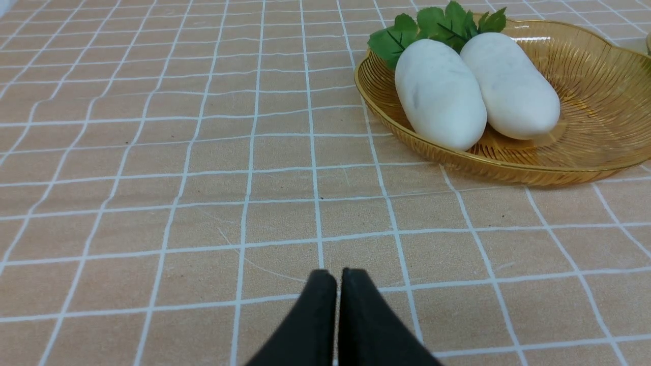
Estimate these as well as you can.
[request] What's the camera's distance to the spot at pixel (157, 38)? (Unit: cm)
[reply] 50.5 cm
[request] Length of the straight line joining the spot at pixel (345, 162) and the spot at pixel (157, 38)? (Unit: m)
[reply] 0.295 m
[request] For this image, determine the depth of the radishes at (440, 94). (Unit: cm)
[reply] 32.3 cm
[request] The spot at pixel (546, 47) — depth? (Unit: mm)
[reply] 421 mm
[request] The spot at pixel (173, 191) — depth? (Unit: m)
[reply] 0.317 m
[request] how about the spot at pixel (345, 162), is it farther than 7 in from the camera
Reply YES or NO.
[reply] YES
